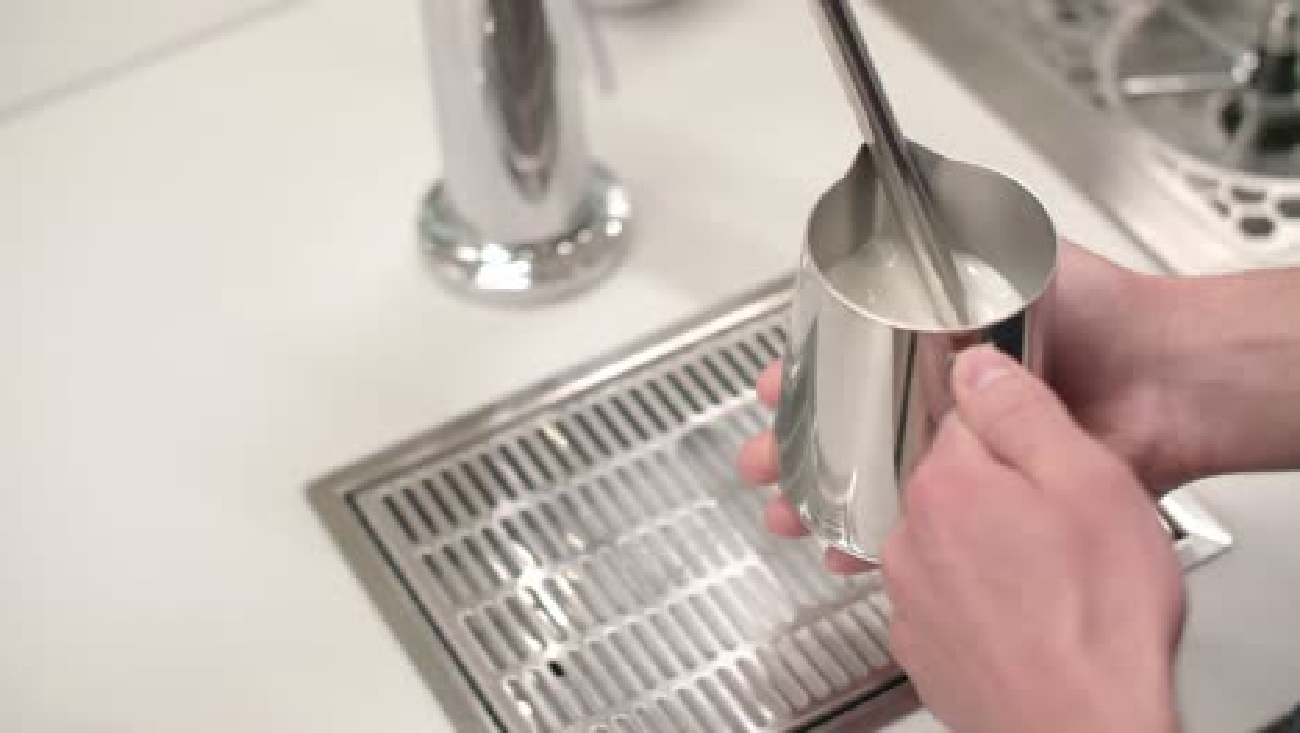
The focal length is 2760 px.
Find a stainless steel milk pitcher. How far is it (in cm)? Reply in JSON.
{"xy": [893, 340], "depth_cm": 69.3}
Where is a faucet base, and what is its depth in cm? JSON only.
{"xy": [529, 259], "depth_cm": 91.8}
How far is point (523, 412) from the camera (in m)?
0.881
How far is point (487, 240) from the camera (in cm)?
92.1
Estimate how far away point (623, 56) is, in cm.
100.9
